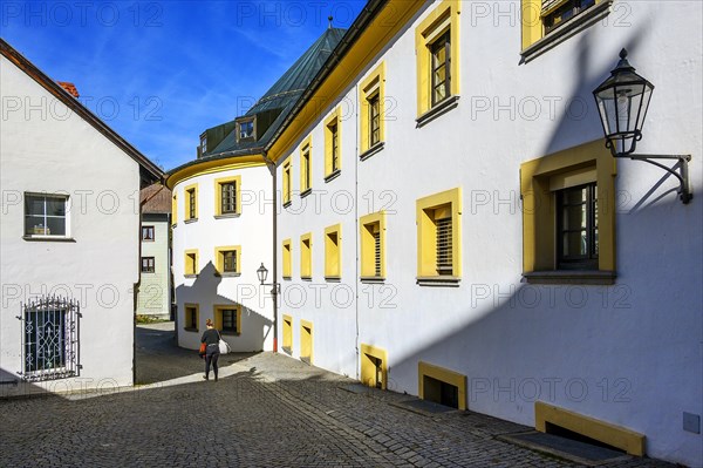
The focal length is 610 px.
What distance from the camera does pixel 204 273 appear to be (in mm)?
26375

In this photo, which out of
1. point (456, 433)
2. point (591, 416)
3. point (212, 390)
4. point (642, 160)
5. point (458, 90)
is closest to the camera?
point (642, 160)

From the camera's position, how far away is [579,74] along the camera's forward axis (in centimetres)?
654

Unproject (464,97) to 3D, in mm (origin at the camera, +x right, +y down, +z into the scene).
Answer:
(1673, -2012, 9000)

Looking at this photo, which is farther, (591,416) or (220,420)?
(220,420)

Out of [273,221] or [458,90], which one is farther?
[273,221]

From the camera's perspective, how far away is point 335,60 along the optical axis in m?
14.4

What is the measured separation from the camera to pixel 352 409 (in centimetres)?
1015

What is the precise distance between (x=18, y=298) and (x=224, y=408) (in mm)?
5875

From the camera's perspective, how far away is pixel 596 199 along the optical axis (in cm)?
631

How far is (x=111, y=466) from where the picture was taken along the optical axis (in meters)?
7.05

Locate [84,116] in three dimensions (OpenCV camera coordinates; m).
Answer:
(-6.55, -2.88, 14.95)

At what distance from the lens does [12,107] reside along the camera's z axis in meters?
14.2

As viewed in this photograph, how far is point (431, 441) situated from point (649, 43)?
15.9ft

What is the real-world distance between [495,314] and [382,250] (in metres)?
4.51

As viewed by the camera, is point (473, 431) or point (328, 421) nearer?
point (473, 431)

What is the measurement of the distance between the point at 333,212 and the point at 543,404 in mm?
9761

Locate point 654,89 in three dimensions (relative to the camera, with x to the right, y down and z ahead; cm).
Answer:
(276, -132, 555)

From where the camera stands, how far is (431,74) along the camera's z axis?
34.1 feet

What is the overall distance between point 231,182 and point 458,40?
18.2 meters

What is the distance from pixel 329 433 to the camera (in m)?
8.54

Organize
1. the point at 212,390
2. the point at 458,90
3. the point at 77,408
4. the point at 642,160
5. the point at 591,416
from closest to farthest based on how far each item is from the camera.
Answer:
the point at 642,160 → the point at 591,416 → the point at 458,90 → the point at 77,408 → the point at 212,390

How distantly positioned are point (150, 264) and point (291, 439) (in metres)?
40.9
